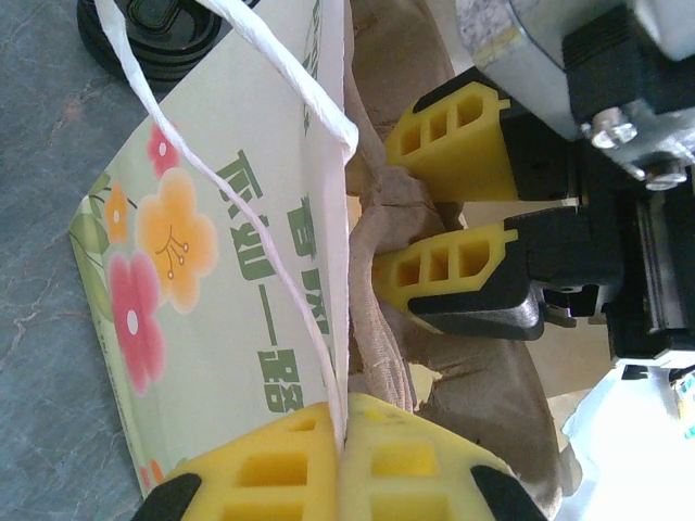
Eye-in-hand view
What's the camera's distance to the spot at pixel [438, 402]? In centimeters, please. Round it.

16 centimeters.

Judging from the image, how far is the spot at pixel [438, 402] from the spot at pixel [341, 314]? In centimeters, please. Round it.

10 centimeters.

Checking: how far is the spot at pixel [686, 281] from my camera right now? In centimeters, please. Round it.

9 centimeters.

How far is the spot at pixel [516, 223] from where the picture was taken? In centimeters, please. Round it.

12 centimeters.

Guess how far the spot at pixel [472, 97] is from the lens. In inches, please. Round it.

5 inches.

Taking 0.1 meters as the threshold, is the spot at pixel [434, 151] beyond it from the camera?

Yes.

